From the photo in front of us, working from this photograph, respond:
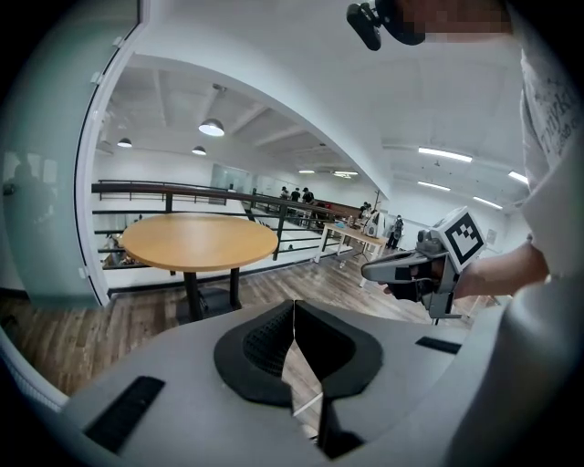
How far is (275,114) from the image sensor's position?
11.242ft

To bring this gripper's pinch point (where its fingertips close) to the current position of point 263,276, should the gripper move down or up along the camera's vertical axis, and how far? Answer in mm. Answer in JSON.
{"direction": "down", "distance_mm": 524}

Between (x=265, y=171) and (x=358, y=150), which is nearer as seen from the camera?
(x=358, y=150)

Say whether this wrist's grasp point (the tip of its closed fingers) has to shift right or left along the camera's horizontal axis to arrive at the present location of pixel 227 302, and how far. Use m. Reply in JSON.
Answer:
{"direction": "left", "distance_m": 0.623}

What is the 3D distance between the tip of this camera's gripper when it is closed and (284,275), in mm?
1823

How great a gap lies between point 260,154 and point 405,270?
7619 mm

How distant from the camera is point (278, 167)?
6.737 m

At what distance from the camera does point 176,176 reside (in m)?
4.421

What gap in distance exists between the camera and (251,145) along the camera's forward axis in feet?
19.632

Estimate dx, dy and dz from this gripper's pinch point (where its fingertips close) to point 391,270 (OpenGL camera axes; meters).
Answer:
(0.140, -0.005, -0.069)

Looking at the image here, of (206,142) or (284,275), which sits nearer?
(284,275)

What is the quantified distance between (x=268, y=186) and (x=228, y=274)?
621.3cm

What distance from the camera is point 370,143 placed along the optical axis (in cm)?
290.1

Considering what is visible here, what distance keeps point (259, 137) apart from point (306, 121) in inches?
186.42

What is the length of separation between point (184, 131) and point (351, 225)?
6859 mm

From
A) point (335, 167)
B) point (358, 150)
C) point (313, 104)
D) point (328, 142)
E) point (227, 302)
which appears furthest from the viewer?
point (335, 167)

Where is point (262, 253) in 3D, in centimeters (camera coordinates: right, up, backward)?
(-15.0, -10.4, -66.6)

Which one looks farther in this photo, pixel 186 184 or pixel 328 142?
pixel 186 184

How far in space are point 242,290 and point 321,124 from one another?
8.025 feet

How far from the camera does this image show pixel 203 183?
5.305m

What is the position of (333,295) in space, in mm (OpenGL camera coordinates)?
(512, -795, -1611)

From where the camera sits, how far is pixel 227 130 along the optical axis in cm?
479.9

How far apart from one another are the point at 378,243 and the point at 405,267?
6.326 feet

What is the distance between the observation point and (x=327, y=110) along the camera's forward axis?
168.5cm

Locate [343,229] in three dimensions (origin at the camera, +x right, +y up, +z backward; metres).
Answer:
(0.835, 0.046, -2.189)

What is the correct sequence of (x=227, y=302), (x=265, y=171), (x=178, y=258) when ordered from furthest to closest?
(x=265, y=171)
(x=227, y=302)
(x=178, y=258)

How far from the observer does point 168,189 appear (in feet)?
3.019
